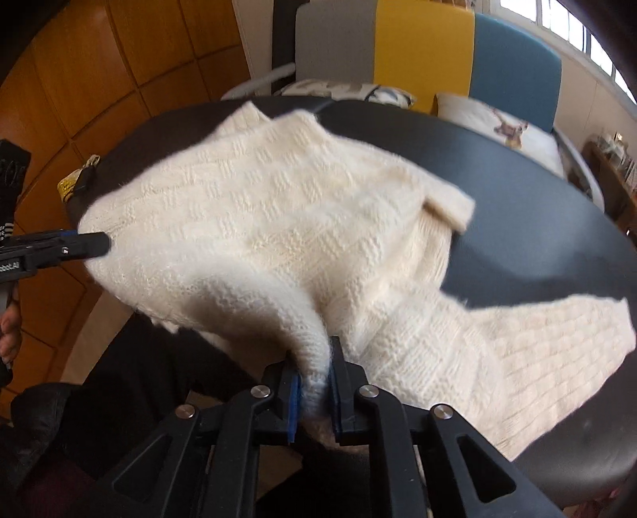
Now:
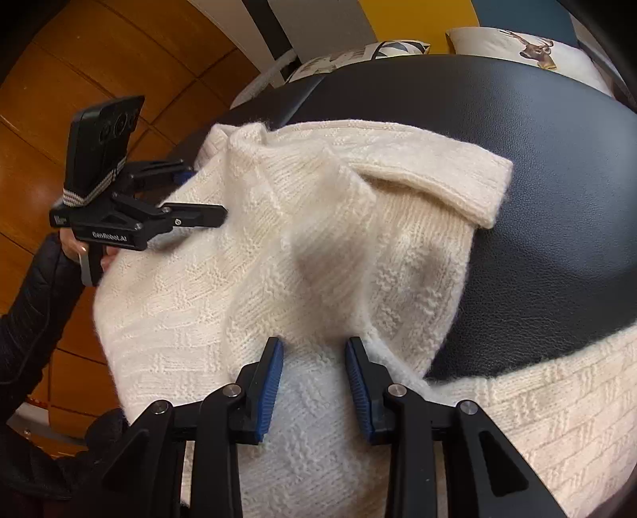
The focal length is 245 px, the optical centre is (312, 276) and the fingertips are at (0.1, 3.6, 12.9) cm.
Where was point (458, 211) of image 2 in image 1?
[444, 219]
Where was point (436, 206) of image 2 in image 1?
[430, 214]
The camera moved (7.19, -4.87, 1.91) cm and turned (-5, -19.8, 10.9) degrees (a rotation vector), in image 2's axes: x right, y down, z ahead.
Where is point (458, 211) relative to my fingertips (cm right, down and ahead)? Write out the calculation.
In image 1: (444, 219)
Lens distortion: large, but it mostly cancels out here
Without the rotation = (444, 219) rotated by (5, 19.8, -10.9) degrees = (570, 131)
Disparity in x = 570 - 458 = 112 px
Pixels from centre = 570 - 312 = 258 px
Depth = (focal length × move right - pixels from centre × move ahead) / disparity = (245 × 7.19 - 258 × 1.91) / 112 = (1761.55 - 492.78) / 112 = 1268.77 / 112 = 11.3 cm
Right of the camera ≈ 7.9 cm
Down from the camera ≈ -3.5 cm
Offset = (right, down, depth) - fingertips = (7.9, -3.5, 11.3) - (0.1, 3.6, 12.9) = (7.8, -7.1, -1.6) cm
Would the fingertips close on that exact spot? no
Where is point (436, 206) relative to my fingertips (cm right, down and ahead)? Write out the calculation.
In image 1: (430, 214)
Lens distortion: large, but it mostly cancels out here
Without the rotation = (430, 214) rotated by (5, 19.8, -10.9) degrees = (545, 132)
Disparity in x = 545 - 436 = 109 px
Pixels from centre = 545 - 312 = 233 px
Depth = (focal length × move right - pixels from centre × move ahead) / disparity = (245 × 7.19 - 233 × 1.91) / 109 = (1761.55 - 445.03) / 109 = 1316.52 / 109 = 12.1 cm
Right of the camera ≈ 6.9 cm
Down from the camera ≈ -3.9 cm
Offset = (right, down, depth) - fingertips = (6.9, -3.9, 12.1) - (0.1, 3.6, 12.9) = (6.8, -7.5, -0.8) cm
Would the fingertips close on that exact spot? no
